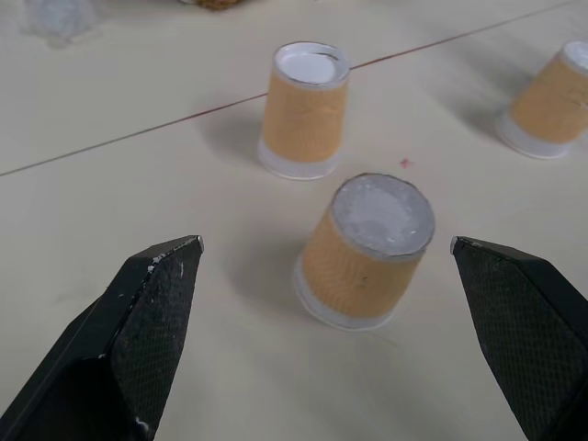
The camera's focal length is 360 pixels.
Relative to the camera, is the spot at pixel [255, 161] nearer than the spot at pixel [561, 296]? no
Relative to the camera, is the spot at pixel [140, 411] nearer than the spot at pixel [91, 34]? yes
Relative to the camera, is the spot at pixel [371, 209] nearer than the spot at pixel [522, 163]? yes
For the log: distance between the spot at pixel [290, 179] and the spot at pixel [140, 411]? approximately 244 millimeters
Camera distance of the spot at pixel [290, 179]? approximately 297 millimeters
